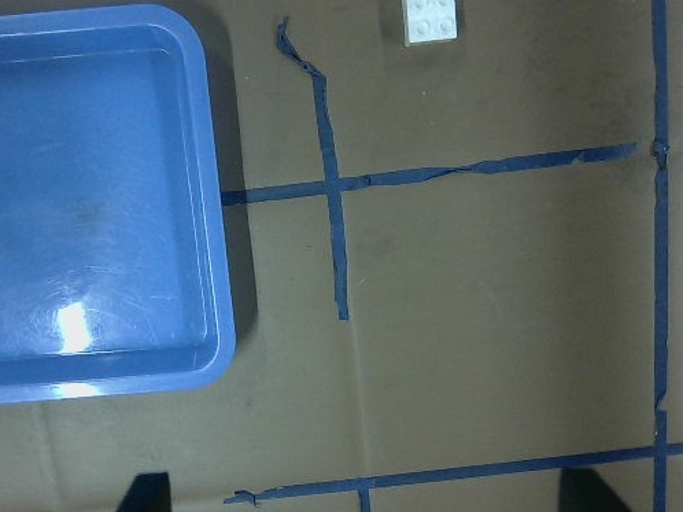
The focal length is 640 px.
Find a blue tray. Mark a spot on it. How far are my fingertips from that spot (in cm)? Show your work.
Where the fingertips would meet: at (361, 483), depth ≈ 16.0 cm
Blue tray: at (213, 201), depth ≈ 43.3 cm
Ahead = object depth - fingertip depth = 43.3 - 16.0 = 27.3 cm
Right of the fingertips ≈ -8.0 cm
Down from the fingertips ≈ -9.4 cm
Total distance = √(ahead² + right² + down²) = √(27.3² + (-8.0)² + (-9.4)²) = 30.0 cm
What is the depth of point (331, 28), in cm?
44.2
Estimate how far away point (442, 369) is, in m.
0.492
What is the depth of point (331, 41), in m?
0.444
